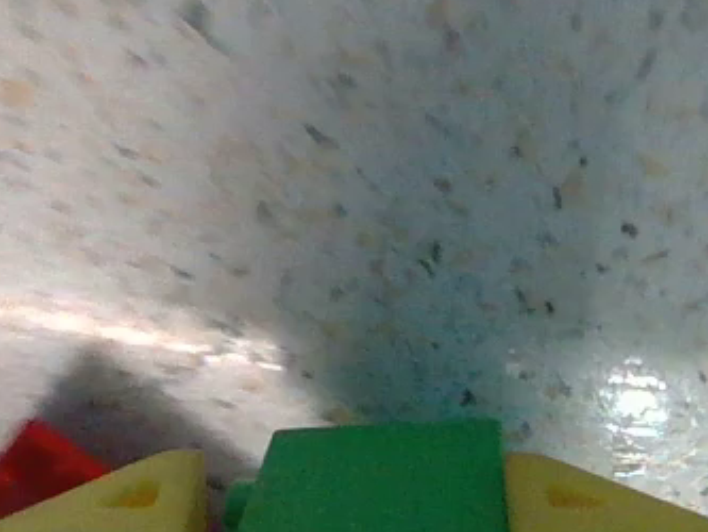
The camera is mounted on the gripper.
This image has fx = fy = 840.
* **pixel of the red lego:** (32, 471)
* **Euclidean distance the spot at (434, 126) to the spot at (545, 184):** 16 mm
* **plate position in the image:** can't see any plate
